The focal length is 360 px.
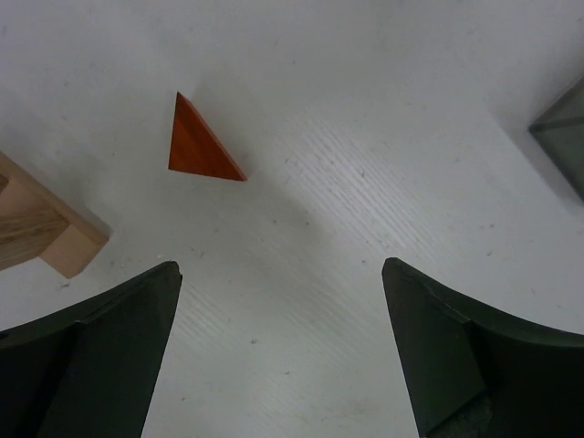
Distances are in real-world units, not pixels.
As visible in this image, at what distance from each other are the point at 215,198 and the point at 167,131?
50mm

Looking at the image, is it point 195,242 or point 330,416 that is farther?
point 330,416

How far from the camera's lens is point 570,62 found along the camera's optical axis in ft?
0.747

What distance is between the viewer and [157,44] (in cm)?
21.2

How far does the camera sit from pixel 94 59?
21.1 cm

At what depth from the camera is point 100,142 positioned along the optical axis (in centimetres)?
21.8

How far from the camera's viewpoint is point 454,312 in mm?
88

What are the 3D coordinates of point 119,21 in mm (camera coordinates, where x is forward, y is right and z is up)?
(209, -103, 118)

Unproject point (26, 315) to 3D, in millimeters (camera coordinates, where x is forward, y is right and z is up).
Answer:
(230, -173, -60)

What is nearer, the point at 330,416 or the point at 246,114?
the point at 246,114

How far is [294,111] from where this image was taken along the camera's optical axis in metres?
0.222

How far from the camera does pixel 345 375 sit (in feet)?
0.815

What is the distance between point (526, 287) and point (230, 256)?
20.4 cm

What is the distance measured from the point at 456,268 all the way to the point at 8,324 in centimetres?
29.6

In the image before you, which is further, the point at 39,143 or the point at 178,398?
the point at 178,398

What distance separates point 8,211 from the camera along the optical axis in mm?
206

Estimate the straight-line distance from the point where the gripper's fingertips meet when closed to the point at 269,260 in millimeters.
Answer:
86

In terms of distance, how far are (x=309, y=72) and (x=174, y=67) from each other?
81mm

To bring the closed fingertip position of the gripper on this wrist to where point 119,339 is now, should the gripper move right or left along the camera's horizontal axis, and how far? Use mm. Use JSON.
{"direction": "left", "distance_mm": 42}

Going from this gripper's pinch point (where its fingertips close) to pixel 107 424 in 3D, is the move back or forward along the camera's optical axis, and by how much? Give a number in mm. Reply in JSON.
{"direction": "back", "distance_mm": 58}

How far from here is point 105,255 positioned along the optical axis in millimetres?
228

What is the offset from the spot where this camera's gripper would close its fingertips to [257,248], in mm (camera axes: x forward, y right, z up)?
(84, -18, 2)

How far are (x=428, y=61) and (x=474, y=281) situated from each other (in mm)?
147

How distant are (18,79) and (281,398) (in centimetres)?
26.0

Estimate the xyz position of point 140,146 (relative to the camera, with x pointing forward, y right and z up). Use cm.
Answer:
(22.0, -9.4, 4.6)
